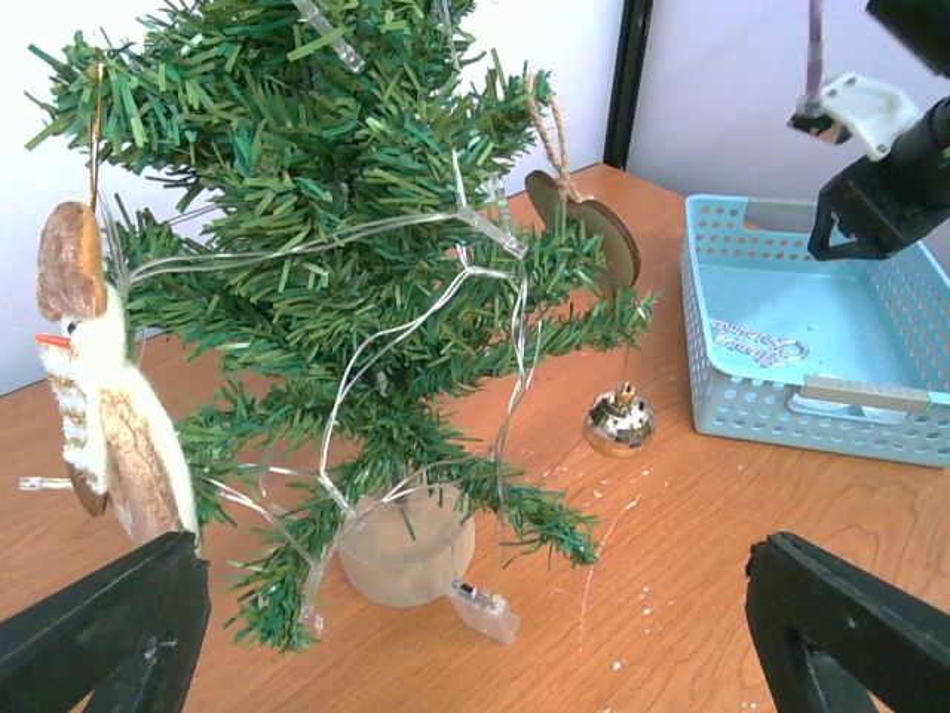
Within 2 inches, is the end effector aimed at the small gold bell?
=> No
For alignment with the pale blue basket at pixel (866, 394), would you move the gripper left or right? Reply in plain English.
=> Right, as far as I can tell.
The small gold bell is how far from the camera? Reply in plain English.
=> It's 12.0 inches away.
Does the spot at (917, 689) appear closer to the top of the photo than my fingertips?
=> No.
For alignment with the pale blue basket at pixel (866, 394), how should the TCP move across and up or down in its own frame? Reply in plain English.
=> You'd move 10.6 inches to the right and 4.6 inches down.
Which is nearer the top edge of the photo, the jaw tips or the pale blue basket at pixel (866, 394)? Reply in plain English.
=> The pale blue basket at pixel (866, 394) is nearer the top of the photo than the jaw tips.
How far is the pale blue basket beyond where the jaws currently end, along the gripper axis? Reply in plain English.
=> Looks like 11.1 inches.
